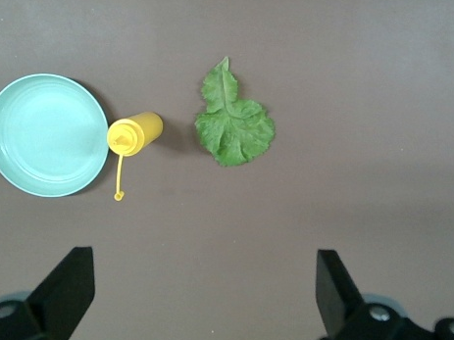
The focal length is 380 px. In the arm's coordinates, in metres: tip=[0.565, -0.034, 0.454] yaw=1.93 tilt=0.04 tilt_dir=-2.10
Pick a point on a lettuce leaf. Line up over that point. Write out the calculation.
Lettuce leaf: pixel (234, 127)
Where the gripper would land: (231, 134)
Gap right in the picture ~ 0.005 m
Gap up in the picture ~ 0.010 m
Picture right, in the arm's axes = (cos(yaw), sin(yaw)) = (cos(1.93), sin(1.93)) = (-0.352, 0.936)
Picture up, in the arm's axes = (-sin(yaw), cos(yaw)) = (-0.936, -0.352)
Move = gap right * picture right + gap up * picture up = 0.005 * (-0.352, 0.936) + 0.010 * (-0.936, -0.352) = (-0.011, 0.001) m
New position = tip + move = (0.565, -0.034) + (-0.011, 0.001) = (0.554, -0.033) m
Length of the move = sqrt((-0.011)**2 + 0.001**2) = 0.011 m
Already lined up (within 0.02 m)? 0.011 < 0.02, so yes
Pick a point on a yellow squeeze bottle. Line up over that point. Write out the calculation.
Yellow squeeze bottle: pixel (129, 133)
Where the gripper would land: (231, 134)
Gap right in the picture ~ -0.121 m
Gap up in the picture ~ 0.019 m
Picture right, in the arm's axes = (cos(yaw), sin(yaw)) = (cos(1.93), sin(1.93)) = (-0.352, 0.936)
Picture up, in the arm's axes = (-sin(yaw), cos(yaw)) = (-0.936, -0.352)
Move = gap right * picture right + gap up * picture up = -0.121 * (-0.352, 0.936) + 0.019 * (-0.936, -0.352) = (0.025, -0.120) m
New position = tip + move = (0.565, -0.034) + (0.025, -0.120) = (0.590, -0.154) m
Length of the move = sqrt(0.025**2 + (-0.120)**2) = 0.123 m
Already lined up (within 0.02 m)? 0.123 >= 0.02, so no
